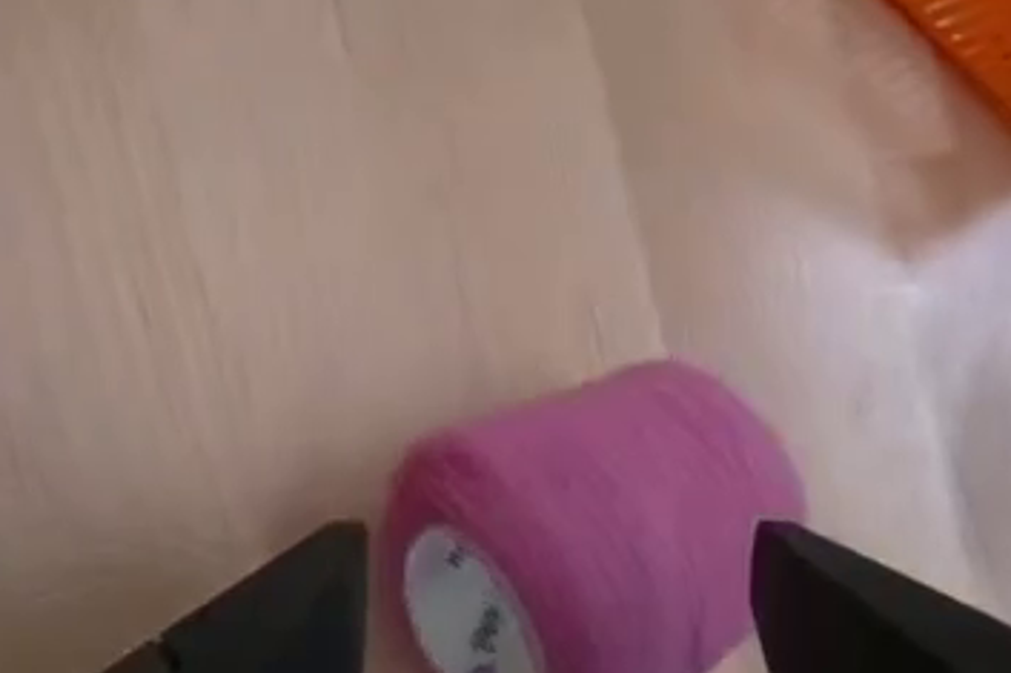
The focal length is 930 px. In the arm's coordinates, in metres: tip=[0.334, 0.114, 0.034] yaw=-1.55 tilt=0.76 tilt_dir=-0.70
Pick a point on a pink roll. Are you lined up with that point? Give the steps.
Pink roll: at (594, 559)
Going straight down, the gripper lands at: (546, 562)
Gap right in the picture ≈ 0.006 m
Gap up in the picture ≈ 0.000 m
Picture right, in the arm's axes = (cos(yaw), sin(yaw)) = (cos(-1.55), sin(-1.55)) = (0.021, -1.000)
Picture up, in the arm's axes = (-sin(yaw), cos(yaw)) = (1.000, 0.021)
Move = gap right × picture right + gap up × picture up = 0.006 × (0.021, -1.000) + 0.000 × (1.000, 0.021) = (0.000, -0.006) m
New position = tip + move = (0.334, 0.114) + (0.000, -0.006) = (0.334, 0.108) m
Length of the move = √(0.000² + (-0.006)²) = 0.006 m
Lined up (within 0.02 m)? 0.006 < 0.02, so yes
